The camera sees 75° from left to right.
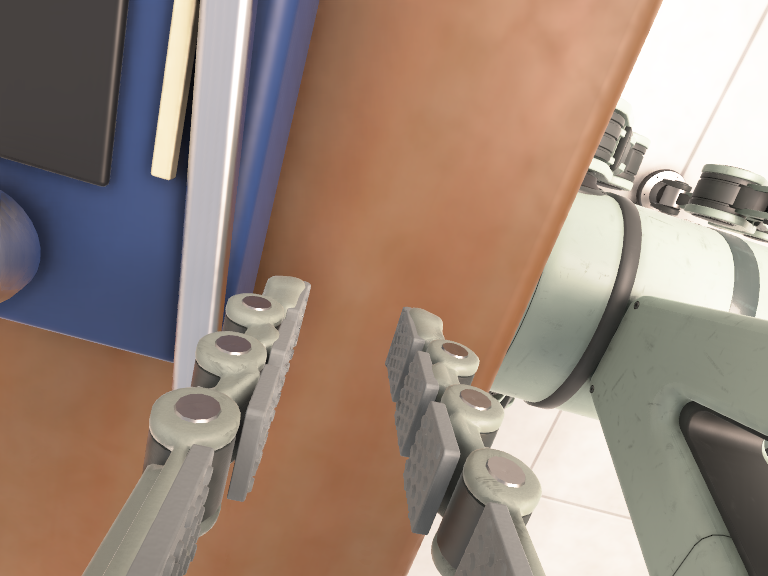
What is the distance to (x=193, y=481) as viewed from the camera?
74mm

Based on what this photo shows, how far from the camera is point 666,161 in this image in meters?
0.992

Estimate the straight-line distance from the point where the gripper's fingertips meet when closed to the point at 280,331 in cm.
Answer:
2.9

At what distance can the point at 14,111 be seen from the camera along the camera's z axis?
169 mm

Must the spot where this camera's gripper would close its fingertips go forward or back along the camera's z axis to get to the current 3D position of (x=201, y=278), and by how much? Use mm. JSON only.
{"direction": "forward", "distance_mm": 35}

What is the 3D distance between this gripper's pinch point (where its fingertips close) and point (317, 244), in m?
0.110

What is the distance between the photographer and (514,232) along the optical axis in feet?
0.803

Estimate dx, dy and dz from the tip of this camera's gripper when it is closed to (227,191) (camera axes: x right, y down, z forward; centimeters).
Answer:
(-4.3, -5.2, 2.4)

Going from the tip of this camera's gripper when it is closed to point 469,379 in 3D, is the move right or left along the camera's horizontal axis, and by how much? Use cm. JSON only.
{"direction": "right", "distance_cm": 3.4}

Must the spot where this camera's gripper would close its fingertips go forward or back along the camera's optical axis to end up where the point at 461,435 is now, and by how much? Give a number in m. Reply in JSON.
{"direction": "back", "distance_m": 0.041}

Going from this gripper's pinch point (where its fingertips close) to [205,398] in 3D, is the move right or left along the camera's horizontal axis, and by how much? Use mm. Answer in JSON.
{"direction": "left", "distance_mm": 21}

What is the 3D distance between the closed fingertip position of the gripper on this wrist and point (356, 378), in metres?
0.131

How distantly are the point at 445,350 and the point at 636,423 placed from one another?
0.369m

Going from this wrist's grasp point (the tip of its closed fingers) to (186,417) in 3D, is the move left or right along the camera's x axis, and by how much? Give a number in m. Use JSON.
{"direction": "left", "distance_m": 0.022}

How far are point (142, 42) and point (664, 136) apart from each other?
1041 millimetres

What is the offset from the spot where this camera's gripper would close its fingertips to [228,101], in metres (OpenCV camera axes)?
(-0.039, -0.078, 0.012)

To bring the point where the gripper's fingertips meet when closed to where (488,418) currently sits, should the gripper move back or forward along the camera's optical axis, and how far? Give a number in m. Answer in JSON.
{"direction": "back", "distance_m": 0.036}

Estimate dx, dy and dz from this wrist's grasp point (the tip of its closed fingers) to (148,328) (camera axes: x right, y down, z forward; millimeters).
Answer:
(-85, -2, 56)

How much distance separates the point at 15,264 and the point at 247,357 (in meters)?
0.119

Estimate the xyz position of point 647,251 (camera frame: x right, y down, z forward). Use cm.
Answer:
(26.3, -3.6, 50.4)
